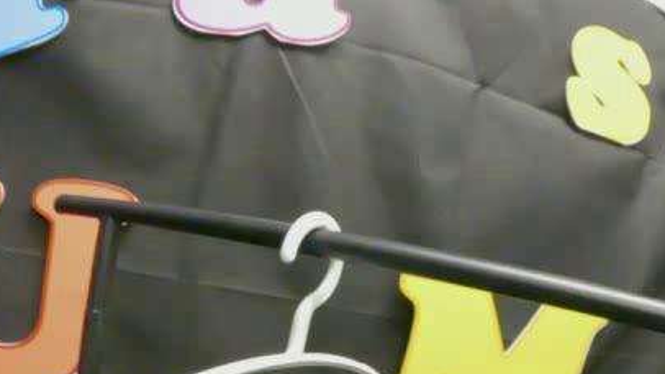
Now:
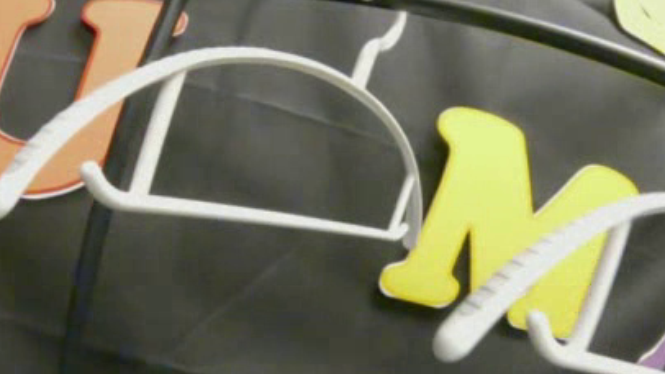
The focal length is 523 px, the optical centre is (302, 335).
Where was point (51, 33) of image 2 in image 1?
[6, 223]
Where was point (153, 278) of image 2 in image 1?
out of view
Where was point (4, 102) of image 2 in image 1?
out of view
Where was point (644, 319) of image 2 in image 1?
out of view
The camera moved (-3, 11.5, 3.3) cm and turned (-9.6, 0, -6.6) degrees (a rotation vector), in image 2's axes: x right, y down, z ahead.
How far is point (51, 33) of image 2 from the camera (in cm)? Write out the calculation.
Match in image 1: (6, 223)
Lens distortion: too large to triangulate
Depth ≈ 42.5 cm
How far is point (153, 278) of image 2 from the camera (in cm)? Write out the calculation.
Match in image 1: out of view, so can't triangulate
Depth ≈ 55.5 cm
